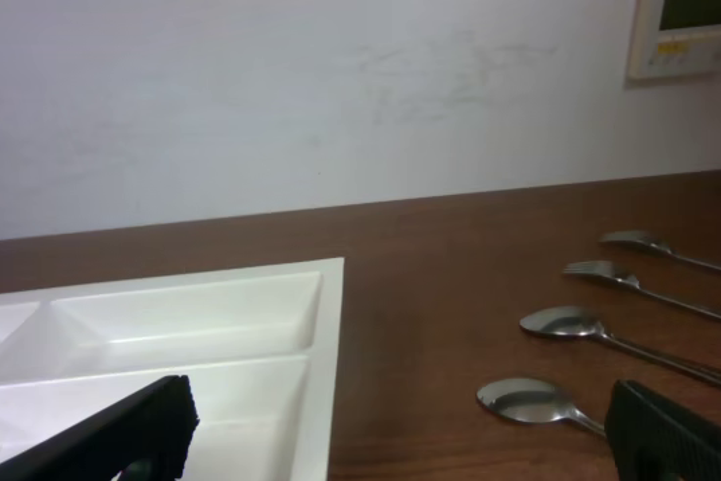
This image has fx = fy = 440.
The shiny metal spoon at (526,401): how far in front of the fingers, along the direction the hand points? 0.160 metres
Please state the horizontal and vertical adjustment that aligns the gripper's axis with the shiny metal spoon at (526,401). right by 0.091 metres, down by 0.159 metres
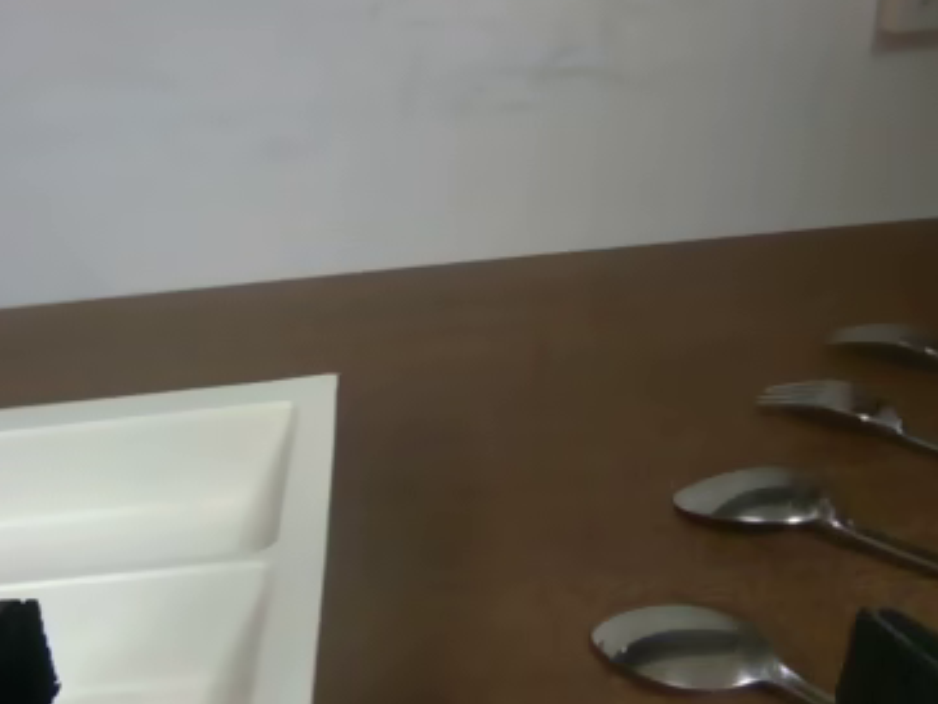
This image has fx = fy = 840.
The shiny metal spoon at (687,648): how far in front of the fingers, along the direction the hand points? 0.160 metres
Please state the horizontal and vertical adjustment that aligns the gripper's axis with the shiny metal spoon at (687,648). right by 0.091 metres, down by 0.159 metres
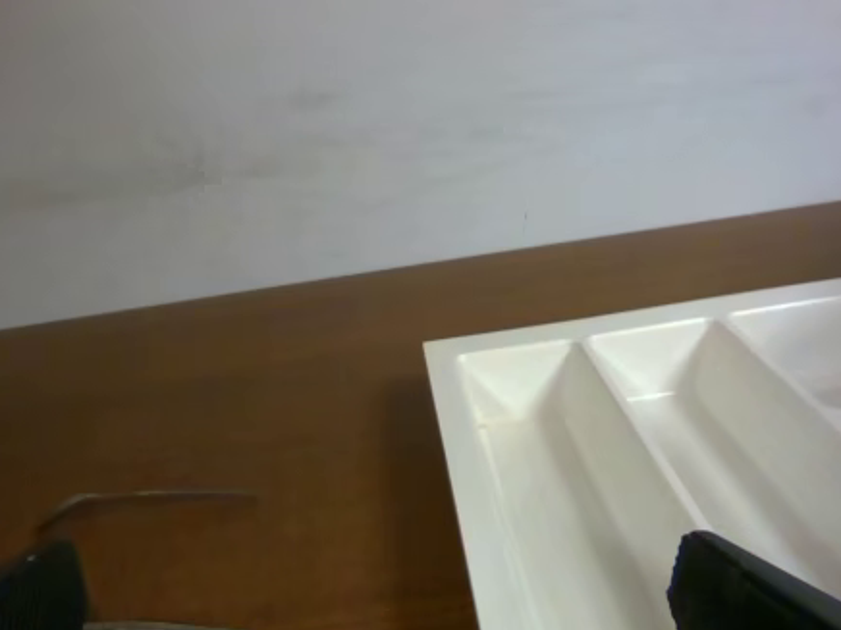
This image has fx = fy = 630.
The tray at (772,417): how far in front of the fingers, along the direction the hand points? 0.196 metres
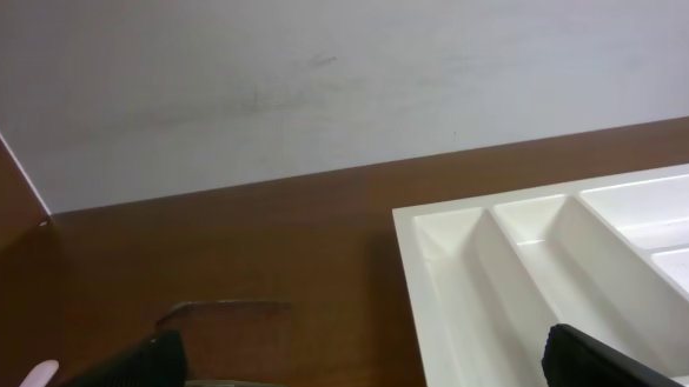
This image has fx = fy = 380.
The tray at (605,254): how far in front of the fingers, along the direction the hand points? 0.212 metres
